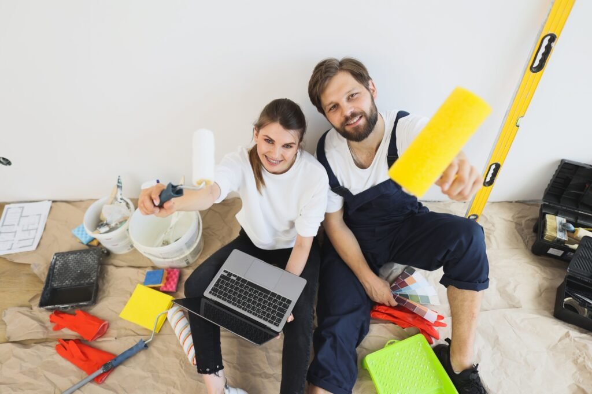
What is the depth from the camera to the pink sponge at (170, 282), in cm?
162.5
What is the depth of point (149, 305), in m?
1.543
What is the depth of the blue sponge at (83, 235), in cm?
177.2
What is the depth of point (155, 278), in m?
1.615
